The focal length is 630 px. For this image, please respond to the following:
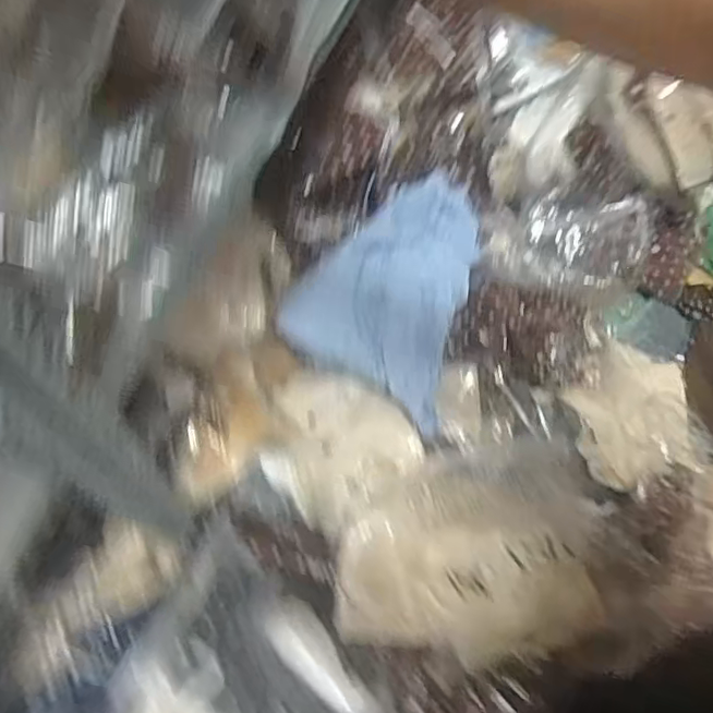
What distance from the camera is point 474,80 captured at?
41.24 inches

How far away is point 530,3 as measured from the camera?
32.1 cm

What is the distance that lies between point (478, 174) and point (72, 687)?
0.909 metres

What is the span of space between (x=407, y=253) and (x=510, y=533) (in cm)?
43.3

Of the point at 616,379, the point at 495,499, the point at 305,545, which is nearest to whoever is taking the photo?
the point at 495,499

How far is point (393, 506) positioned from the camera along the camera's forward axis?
81.1 cm

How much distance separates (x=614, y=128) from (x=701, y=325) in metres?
0.401

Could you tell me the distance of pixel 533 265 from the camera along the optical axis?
3.592ft

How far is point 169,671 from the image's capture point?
712 millimetres

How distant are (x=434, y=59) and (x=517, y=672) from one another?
938 mm

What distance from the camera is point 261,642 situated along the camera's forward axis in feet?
2.622

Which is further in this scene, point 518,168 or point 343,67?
point 518,168

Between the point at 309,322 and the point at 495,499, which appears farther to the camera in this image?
the point at 309,322

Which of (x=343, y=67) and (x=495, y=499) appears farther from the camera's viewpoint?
(x=343, y=67)

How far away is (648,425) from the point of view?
1.003 m

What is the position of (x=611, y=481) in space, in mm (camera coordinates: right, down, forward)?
(400, 196, 993)

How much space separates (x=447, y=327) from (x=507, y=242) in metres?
0.238

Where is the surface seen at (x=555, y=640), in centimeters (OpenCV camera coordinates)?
(27.3, 39.0, 86.8)

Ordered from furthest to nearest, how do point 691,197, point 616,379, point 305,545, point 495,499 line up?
point 691,197 → point 616,379 → point 305,545 → point 495,499

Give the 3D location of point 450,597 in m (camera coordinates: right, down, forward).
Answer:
(0.126, 0.322, 0.843)

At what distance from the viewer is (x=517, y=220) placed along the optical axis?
3.559 ft

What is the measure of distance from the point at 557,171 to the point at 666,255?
279 millimetres

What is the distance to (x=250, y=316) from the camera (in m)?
0.922
